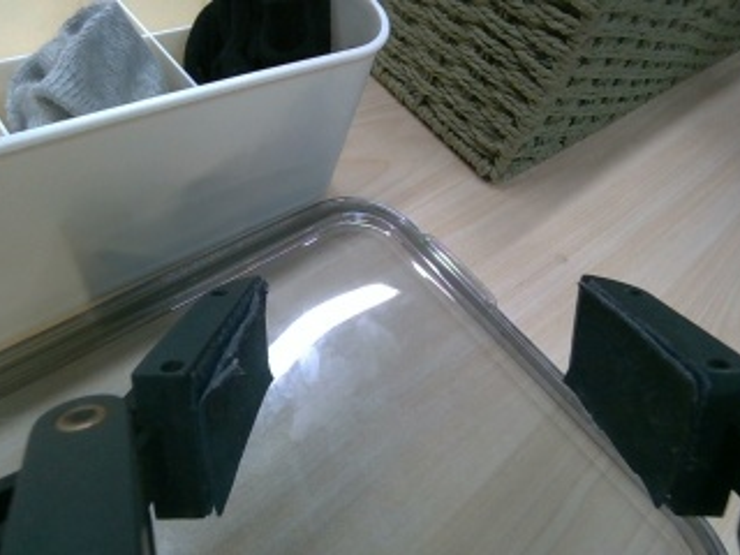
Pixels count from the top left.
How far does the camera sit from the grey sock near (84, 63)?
I'd say 13.3 centimeters.
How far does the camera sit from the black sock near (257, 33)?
I'd say 16.1 centimeters.
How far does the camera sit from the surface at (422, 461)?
I'd say 16.3 centimeters.
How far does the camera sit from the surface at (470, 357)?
I'd say 19.0 centimeters.
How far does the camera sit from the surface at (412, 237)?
I'd say 21.2 centimeters.
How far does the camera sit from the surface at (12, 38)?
I'd say 20.3 centimeters.
